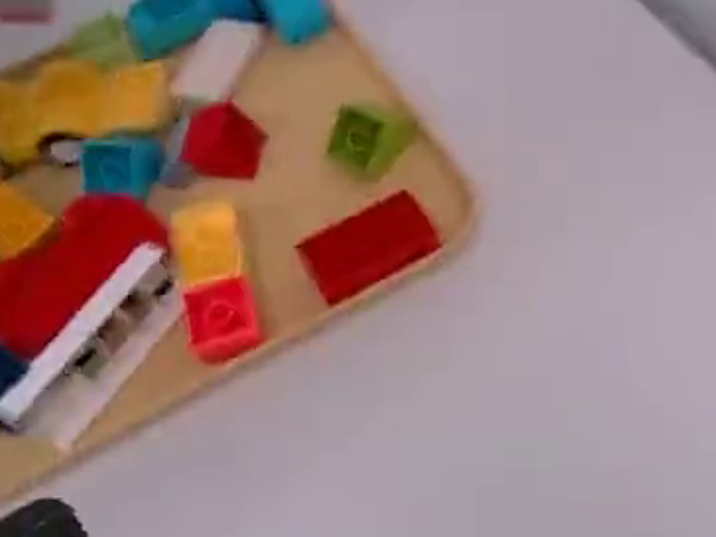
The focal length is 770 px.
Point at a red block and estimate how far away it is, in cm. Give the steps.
Location: (357, 252)
Edge pixels: (314, 275), (425, 216)
Span in pixels = √((425 − 314)² + (275 − 216)²) = 126 px
True span ≈ 6.2 cm
Distance = focal length × true span ÷ span in pixels = 770 × 6.2 ÷ 126 = 37.9 cm
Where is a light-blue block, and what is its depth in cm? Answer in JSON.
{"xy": [292, 0], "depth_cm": 47.2}
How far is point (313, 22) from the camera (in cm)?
47.9
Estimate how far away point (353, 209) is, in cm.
41.9
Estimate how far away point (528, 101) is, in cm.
45.3
